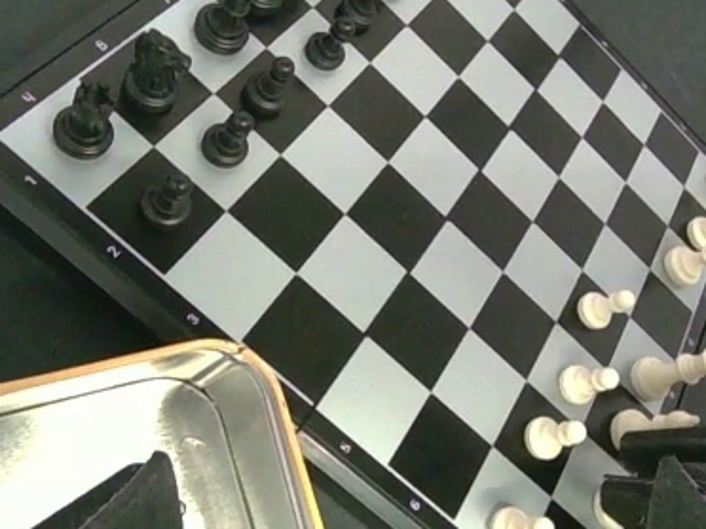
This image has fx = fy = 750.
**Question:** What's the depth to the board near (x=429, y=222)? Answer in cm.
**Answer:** Roughly 29.2 centimeters.

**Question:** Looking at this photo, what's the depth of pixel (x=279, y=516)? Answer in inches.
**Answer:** About 8.5 inches.

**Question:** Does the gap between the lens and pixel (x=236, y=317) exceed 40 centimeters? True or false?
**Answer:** false

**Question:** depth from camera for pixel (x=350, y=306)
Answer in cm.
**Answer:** Around 26.4 centimeters.

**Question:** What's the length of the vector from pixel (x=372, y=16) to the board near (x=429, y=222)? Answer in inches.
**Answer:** Approximately 3.5 inches.

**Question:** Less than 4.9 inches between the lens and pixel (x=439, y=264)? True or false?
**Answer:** false

